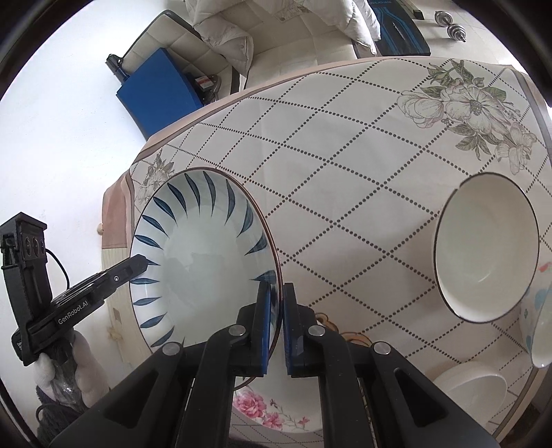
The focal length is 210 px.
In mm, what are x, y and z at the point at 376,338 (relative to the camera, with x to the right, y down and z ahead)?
(111, 113, 192)

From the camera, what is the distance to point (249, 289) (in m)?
0.145

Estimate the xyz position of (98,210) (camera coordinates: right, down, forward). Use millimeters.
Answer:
(-694, -96, 627)

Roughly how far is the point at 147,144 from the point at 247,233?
17.55 inches

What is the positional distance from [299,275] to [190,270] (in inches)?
4.76

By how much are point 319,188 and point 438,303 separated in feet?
0.585

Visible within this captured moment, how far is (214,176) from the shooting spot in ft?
0.457

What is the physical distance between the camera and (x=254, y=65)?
0.620 m

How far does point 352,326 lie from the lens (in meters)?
0.206

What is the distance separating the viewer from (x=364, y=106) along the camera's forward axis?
0.192 meters

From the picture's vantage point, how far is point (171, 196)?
162 mm

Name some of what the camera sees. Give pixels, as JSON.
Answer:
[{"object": "plain white bowl", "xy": [472, 389]}, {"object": "spotted bowl", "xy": [541, 324]}]

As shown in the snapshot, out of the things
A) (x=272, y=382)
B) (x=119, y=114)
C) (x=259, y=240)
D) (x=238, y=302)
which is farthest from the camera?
(x=119, y=114)

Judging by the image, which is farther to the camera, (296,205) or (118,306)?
(118,306)

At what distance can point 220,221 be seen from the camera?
14.9cm

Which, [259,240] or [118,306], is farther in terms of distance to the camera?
[118,306]

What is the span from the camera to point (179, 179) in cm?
15.2
